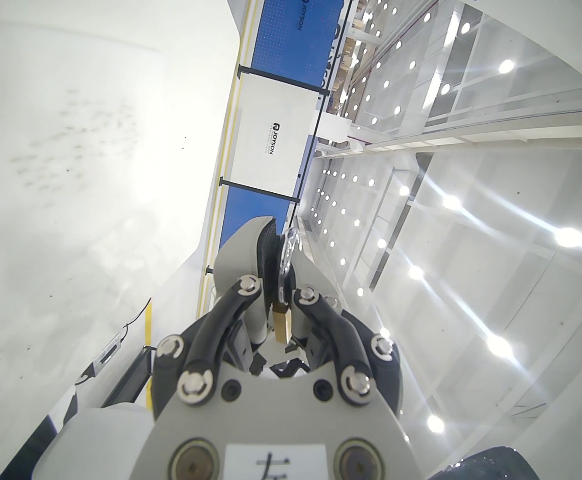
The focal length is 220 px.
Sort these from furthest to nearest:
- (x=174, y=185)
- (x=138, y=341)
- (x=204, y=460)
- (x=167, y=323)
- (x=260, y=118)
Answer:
(x=260, y=118) > (x=167, y=323) > (x=138, y=341) > (x=174, y=185) > (x=204, y=460)

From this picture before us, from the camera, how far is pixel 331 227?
294.40 inches

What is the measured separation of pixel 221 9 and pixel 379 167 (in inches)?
253.57

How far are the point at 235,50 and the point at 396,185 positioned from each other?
5.822 metres

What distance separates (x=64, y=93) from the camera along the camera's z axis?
157 millimetres

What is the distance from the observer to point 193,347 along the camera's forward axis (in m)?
0.070

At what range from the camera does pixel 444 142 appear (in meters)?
4.002

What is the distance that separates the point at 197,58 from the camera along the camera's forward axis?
0.351 m

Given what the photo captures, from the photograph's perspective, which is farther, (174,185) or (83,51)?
(174,185)

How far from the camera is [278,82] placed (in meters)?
2.869

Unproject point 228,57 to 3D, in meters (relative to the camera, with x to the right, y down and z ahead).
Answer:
(-0.128, -0.426, 0.485)

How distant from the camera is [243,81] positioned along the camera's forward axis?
2.902 meters

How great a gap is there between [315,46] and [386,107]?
145.64 inches

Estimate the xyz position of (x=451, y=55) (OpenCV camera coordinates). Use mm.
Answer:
(3329, -3660, 3900)

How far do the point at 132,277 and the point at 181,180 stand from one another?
8.20 inches

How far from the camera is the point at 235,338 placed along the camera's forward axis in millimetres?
79

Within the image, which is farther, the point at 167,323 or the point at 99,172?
the point at 167,323

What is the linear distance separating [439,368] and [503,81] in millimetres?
4958

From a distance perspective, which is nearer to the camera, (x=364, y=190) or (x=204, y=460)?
(x=204, y=460)

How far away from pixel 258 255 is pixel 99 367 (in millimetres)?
1890

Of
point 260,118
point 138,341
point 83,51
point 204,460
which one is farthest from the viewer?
point 260,118

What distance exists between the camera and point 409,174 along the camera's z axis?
509.6cm

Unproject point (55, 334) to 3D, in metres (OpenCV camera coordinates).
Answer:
(-0.252, 0.103, 0.221)
